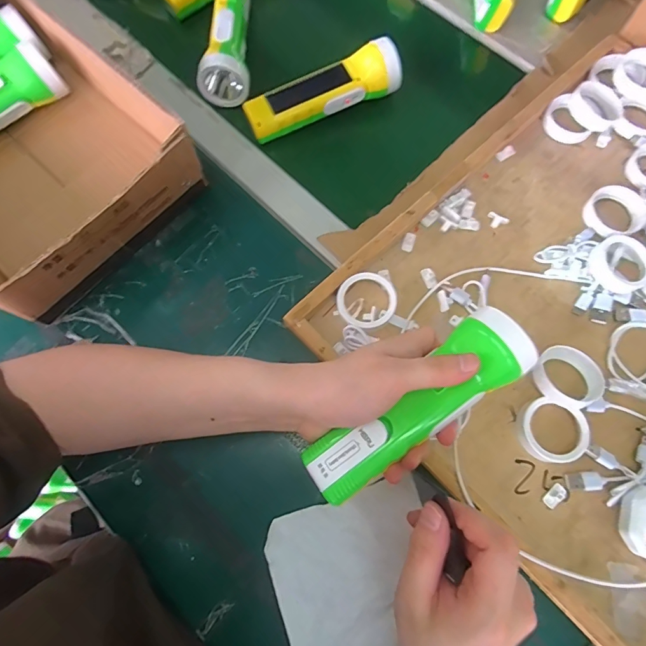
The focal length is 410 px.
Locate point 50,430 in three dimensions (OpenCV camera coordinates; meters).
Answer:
(-0.186, 0.074, 0.280)

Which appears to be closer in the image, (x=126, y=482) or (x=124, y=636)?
(x=124, y=636)

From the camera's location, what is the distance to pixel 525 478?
336 millimetres

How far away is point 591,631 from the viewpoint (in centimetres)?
29.1

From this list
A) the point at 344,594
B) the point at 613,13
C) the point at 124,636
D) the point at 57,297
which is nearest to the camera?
the point at 124,636

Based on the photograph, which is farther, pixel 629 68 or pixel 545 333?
pixel 629 68

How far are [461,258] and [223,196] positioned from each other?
0.244m

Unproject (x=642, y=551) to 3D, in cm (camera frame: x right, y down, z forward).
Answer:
(23.5, 16.8, 30.1)

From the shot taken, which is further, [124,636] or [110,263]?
[110,263]

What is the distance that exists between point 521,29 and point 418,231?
12.37 inches

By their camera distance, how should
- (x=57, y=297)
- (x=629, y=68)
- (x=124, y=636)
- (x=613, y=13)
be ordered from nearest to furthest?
(x=124, y=636) → (x=57, y=297) → (x=629, y=68) → (x=613, y=13)

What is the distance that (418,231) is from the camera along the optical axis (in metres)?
0.407

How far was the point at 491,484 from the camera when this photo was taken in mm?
331

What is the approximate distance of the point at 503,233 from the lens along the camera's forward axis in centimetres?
40.7

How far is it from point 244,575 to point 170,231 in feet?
1.043

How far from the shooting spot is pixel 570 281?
38.8 centimetres

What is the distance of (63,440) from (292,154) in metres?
0.392

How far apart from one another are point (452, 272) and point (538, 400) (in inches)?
5.32

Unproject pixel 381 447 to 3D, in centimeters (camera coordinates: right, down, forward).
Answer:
(3.8, 8.1, 26.6)

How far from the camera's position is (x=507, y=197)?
1.371 ft

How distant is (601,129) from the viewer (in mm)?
428

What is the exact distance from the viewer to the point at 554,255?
392 mm

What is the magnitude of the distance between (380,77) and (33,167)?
0.369 meters
